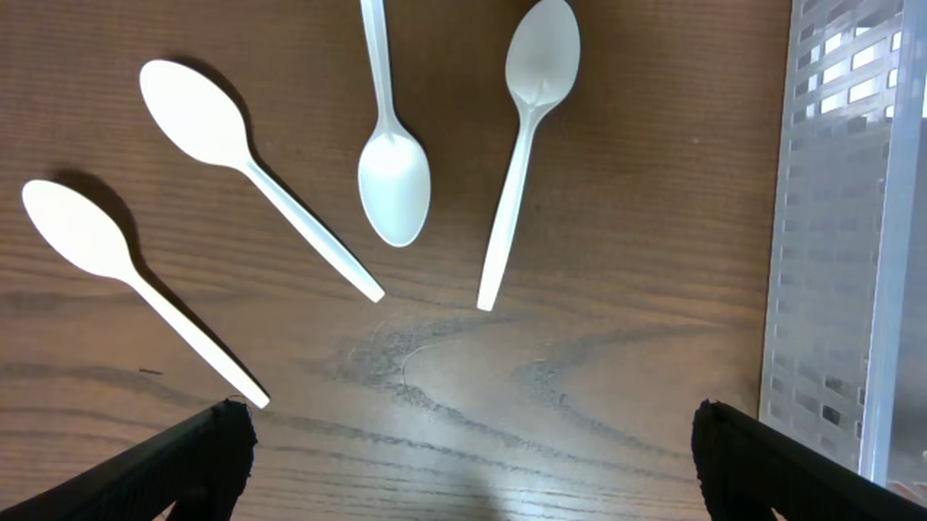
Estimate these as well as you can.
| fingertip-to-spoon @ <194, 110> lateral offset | left: 14.3 cm |
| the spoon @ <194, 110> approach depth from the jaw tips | 18.4 cm |
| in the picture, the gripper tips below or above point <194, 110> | below |
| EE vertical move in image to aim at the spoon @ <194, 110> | up |
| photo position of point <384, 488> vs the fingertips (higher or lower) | lower |
